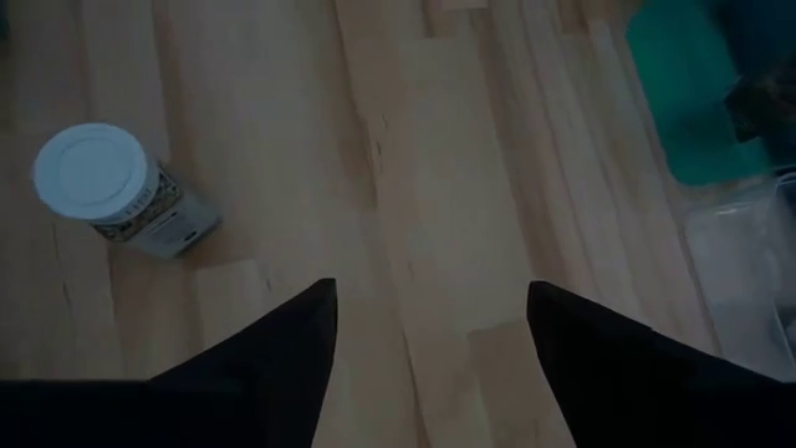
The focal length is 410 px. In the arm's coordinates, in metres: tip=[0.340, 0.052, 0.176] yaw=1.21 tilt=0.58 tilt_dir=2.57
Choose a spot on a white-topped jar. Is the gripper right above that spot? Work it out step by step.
White-topped jar: at (103, 184)
Where the gripper would land: (379, 303)
Gap right in the image ≈ -0.130 m
Gap up in the image ≈ 0.048 m
Image right, in the arm's axes = (cos(yaw), sin(yaw)) = (cos(1.21), sin(1.21)) = (0.353, 0.936)
Image up, in the arm's axes = (-sin(yaw), cos(yaw)) = (-0.936, 0.353)
Move = gap right × image right + gap up × image up = -0.130 × (0.353, 0.936) + 0.048 × (-0.936, 0.353) = (-0.091, -0.105) m
Goal = tip + move = (0.340, 0.052) + (-0.091, -0.105) = (0.249, -0.053) m
Length of the move = √((-0.091)² + (-0.105)²) = 0.139 m
Lined up (within 0.02 m)? 0.139 ≥ 0.02, so no
